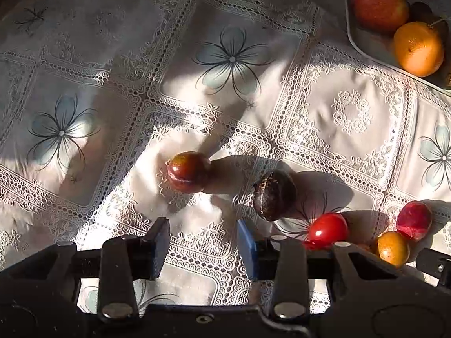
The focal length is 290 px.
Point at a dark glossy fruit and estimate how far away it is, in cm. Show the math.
Pixel: (189, 168)
Edges: (167, 172), (210, 172)
Apparent size = 210 - 167 = 43 px
Actual size ~ 3.4 cm
Depth = focal length * actual size / apparent size = 290 * 3.4 / 43 = 22.9 cm
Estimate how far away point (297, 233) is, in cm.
24.7
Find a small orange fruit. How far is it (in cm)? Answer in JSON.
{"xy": [418, 47], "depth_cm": 23.7}
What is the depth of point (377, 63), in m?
0.27
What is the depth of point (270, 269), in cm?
10.0
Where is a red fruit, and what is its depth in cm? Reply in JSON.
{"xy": [379, 0], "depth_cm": 24.7}
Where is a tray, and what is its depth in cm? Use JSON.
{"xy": [374, 46], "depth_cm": 28.7}
